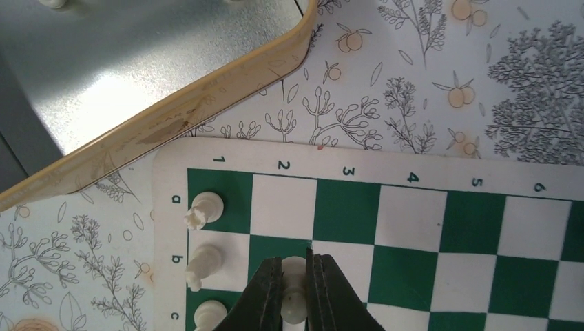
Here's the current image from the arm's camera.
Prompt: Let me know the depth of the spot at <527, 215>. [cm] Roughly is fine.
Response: 17 cm from the camera.

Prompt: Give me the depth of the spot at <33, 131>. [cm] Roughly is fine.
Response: Its depth is about 17 cm.

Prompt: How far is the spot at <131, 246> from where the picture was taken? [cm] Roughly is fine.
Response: The camera is 18 cm from the spot at <131, 246>.

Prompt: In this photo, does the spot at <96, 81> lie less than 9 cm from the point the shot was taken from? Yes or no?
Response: No.

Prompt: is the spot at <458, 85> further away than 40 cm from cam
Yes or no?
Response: No.

